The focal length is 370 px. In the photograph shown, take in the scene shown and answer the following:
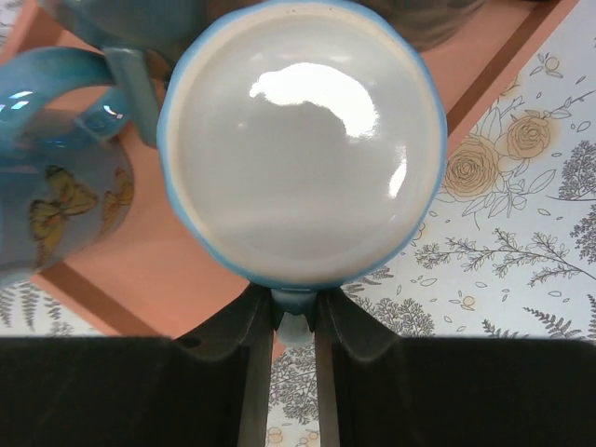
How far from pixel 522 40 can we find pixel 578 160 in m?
0.09

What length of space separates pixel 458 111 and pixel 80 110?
0.23m

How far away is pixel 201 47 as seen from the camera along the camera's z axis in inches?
3.39

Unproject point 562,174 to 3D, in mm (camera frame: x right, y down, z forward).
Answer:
(171, -34, 234)

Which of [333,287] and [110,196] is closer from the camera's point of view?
[333,287]

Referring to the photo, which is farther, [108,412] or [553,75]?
[553,75]

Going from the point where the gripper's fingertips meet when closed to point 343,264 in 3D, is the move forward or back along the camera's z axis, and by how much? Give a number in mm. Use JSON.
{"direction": "back", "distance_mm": 52}

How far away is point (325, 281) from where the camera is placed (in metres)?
0.10

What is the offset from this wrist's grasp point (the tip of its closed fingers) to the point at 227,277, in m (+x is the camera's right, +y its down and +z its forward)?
(-0.046, 0.014, 0.094)

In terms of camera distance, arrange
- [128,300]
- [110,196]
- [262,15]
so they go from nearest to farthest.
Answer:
[262,15] < [110,196] < [128,300]

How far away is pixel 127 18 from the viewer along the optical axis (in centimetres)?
11.8

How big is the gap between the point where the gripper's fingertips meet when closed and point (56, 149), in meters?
0.12

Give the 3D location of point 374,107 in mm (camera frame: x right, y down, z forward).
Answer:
(19, -29, 89)

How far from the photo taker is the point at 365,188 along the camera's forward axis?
0.305 ft

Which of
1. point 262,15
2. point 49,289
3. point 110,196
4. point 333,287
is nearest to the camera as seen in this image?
point 262,15

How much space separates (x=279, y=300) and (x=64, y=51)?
0.420 feet

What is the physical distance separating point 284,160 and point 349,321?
0.04 metres

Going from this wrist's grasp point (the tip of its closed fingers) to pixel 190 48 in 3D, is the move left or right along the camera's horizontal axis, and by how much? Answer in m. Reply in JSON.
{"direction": "left", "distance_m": 0.025}

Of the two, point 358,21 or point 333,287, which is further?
point 333,287

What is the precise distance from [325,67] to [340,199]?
0.03 meters

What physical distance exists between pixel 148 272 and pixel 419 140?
0.21 m

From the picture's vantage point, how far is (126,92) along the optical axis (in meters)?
0.15

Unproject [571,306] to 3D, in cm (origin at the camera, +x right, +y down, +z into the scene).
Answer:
(19.1, 5.5, 25.3)

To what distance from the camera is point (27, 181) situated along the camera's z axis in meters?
0.14

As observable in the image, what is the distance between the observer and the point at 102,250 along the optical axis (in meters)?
0.24

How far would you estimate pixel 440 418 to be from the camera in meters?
0.03

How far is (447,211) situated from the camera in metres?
0.24
